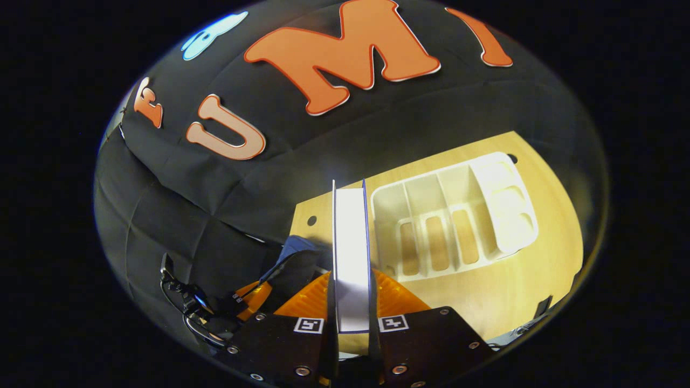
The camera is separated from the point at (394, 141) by 19.9 in.
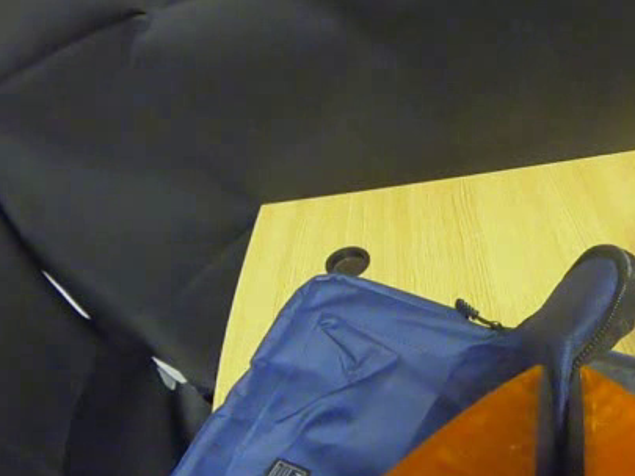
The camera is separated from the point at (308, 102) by 23.8 in.
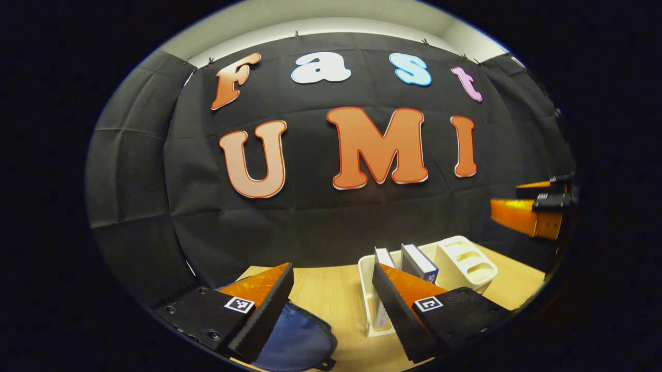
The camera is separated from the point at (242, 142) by 22.3 in.
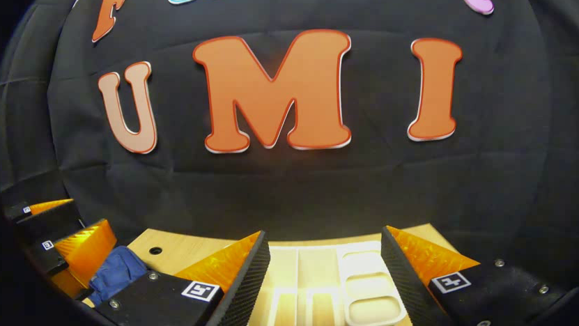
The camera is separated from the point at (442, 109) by 18.2 in.
